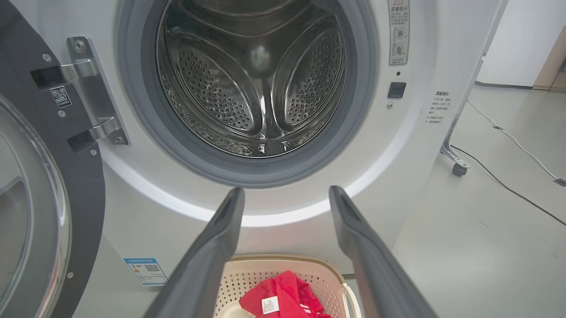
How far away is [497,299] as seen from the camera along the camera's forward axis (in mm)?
539

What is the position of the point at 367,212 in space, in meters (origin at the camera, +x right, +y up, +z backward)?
(0.139, -0.072, -0.360)

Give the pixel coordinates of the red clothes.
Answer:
(283,295)

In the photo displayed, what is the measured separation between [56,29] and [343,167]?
370 mm

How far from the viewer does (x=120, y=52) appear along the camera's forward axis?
22.8cm

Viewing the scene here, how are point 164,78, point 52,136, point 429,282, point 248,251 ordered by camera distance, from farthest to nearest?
point 429,282, point 248,251, point 164,78, point 52,136

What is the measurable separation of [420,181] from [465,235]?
56.4 centimetres

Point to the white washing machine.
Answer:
(397, 185)

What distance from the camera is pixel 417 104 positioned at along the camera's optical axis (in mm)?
281

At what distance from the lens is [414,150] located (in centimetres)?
30.9

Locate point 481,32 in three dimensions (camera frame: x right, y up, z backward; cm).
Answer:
(22.7, 15.9, -23.7)

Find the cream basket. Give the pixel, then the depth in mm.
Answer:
[242,278], 402 mm

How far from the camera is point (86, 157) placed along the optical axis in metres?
0.231

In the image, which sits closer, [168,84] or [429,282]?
[168,84]

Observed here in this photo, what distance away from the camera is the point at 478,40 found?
241 mm

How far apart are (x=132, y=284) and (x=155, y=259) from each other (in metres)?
0.155

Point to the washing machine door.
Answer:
[39, 185]

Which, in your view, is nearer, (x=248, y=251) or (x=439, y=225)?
(x=248, y=251)

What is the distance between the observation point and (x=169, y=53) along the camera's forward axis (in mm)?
272

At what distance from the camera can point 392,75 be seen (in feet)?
0.875

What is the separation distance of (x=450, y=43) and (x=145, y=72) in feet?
1.168
